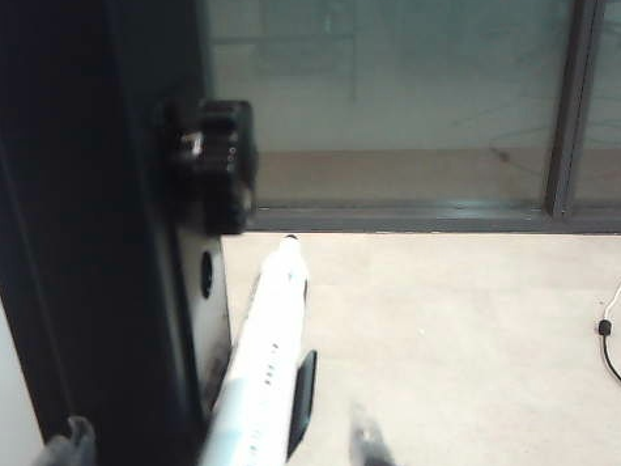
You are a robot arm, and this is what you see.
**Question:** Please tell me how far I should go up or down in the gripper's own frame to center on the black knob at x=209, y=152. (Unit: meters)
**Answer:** up 0.043 meters

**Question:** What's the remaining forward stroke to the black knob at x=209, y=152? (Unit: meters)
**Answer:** 0.018 meters

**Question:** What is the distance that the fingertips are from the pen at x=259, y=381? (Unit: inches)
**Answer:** 0.8 inches

